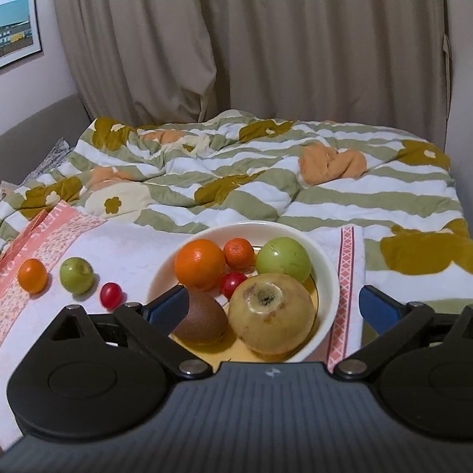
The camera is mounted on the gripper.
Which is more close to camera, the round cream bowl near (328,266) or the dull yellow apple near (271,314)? the dull yellow apple
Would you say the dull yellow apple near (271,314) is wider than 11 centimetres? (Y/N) N
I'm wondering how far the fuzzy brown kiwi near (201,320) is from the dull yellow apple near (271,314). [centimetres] about 7.1 centimetres
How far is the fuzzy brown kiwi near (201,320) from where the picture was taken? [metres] about 0.224 metres
